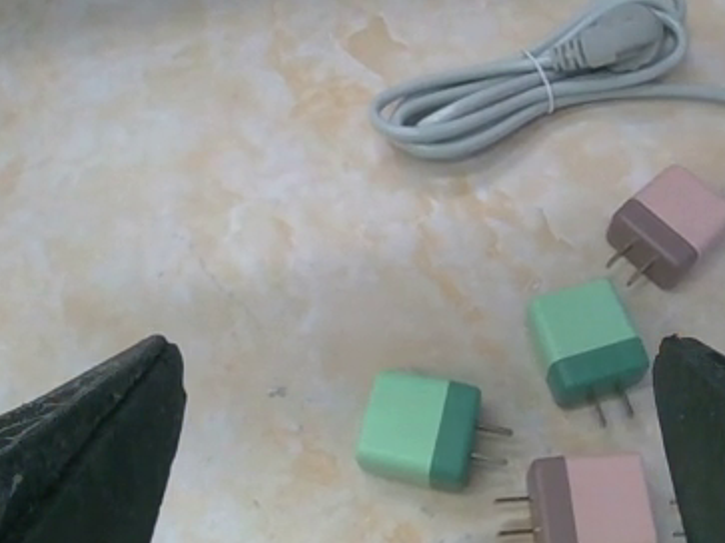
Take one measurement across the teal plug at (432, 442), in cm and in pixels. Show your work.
Real span ~ 4.4 cm
Opposite edges: (422, 486), (447, 379)
Span in the image = sqrt((447 - 422)**2 + (486 - 379)**2) = 110 px
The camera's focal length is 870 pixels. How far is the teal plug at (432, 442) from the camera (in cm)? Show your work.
Distance from the camera = focal length * real span / span in the image = 870 * 4.4 / 110 = 34.8 cm
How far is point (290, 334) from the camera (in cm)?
39.6
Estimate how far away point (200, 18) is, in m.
0.485
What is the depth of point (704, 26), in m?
0.482
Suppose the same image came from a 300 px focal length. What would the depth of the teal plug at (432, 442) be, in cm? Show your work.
Distance from the camera = focal length * real span / span in the image = 300 * 4.4 / 110 = 12.0 cm
